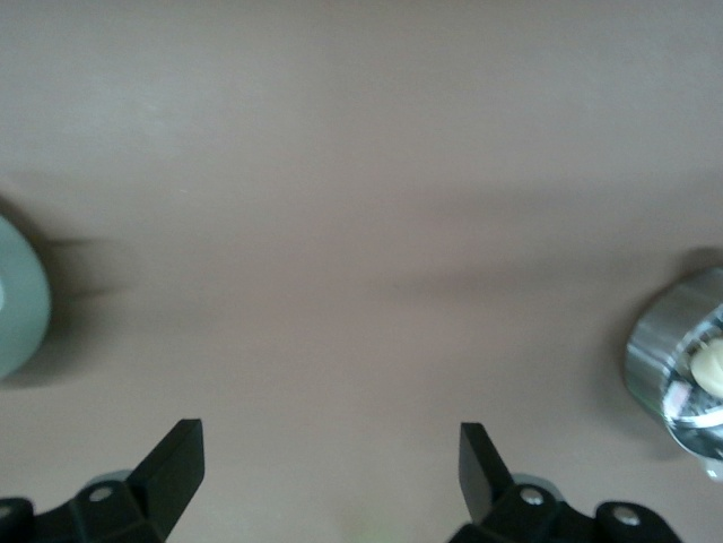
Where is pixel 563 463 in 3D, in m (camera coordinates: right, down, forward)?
(0.292, 0.279, 0.638)

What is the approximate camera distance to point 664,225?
21.04 inches

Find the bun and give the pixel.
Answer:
(710,368)

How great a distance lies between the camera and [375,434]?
0.613m

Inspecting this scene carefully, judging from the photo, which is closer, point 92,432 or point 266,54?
point 266,54

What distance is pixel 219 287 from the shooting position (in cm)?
54.0

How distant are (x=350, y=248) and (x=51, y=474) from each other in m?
0.540

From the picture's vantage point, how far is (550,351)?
581 millimetres

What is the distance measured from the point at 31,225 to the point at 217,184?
22.8 cm

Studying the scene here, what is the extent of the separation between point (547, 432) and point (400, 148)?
0.448 metres

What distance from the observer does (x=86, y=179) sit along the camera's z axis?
19.49 inches

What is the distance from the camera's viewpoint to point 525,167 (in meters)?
0.507

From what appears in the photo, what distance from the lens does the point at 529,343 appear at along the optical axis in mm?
577

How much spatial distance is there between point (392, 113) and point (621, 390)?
0.488m

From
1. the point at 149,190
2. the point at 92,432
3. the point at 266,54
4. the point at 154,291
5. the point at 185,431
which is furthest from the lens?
the point at 92,432

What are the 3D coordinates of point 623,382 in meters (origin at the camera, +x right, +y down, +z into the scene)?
(0.358, 0.152, 0.601)

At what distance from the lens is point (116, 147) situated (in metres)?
0.486
